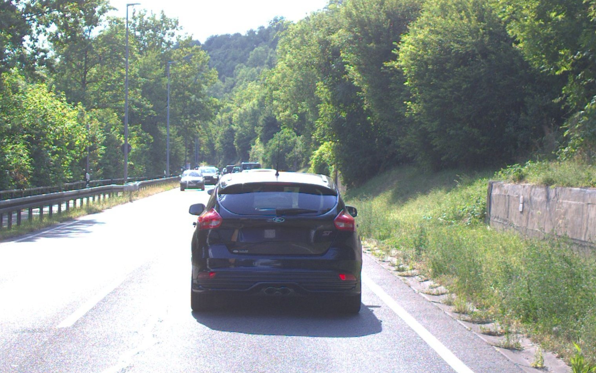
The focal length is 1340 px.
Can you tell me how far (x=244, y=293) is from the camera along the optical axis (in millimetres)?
13239

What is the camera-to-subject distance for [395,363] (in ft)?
34.1

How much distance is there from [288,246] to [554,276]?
2.59 metres

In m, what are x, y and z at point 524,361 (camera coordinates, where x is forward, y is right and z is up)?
(10.76, 1.81, -1.38)

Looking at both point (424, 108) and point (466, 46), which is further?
point (424, 108)

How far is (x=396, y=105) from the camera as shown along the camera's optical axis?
4890cm

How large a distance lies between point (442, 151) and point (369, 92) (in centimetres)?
1084

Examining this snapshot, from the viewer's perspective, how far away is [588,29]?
94.2 feet

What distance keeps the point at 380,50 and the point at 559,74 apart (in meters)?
17.0

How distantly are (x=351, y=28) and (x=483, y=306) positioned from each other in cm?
3460

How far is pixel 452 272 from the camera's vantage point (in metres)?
18.6

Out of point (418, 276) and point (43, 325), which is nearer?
point (43, 325)

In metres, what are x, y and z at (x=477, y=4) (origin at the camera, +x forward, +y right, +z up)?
(39.26, 5.22, 5.27)

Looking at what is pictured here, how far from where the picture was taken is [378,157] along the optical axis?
5602cm

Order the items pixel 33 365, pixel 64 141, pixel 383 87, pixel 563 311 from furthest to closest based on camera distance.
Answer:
pixel 64 141 → pixel 383 87 → pixel 563 311 → pixel 33 365

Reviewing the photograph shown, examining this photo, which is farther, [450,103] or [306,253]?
[450,103]

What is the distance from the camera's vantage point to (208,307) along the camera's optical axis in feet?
44.7

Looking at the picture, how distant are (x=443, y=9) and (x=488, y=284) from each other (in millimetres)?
25379

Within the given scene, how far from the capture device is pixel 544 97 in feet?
114

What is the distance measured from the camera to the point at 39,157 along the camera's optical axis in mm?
54590

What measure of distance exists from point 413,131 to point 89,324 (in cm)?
3653

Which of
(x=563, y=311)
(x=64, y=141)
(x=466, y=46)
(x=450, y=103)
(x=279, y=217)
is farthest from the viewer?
(x=64, y=141)

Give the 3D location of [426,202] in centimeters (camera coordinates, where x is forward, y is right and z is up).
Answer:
(3609, 343, -41)
